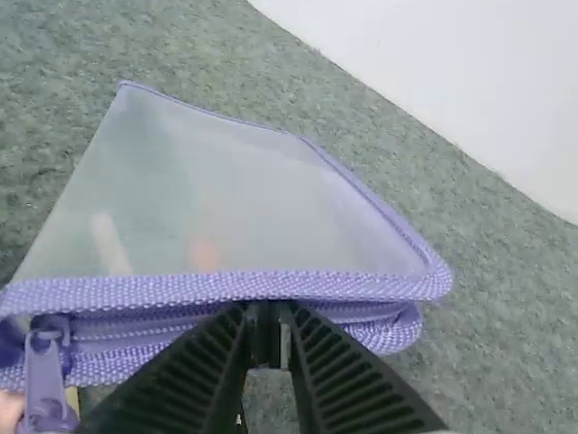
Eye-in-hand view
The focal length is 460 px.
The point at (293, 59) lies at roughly 439 millimeters from the camera.
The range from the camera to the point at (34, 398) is 117 millimeters.
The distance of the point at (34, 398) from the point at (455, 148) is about 408 millimeters.
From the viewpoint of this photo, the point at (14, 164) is 248 millimeters away.
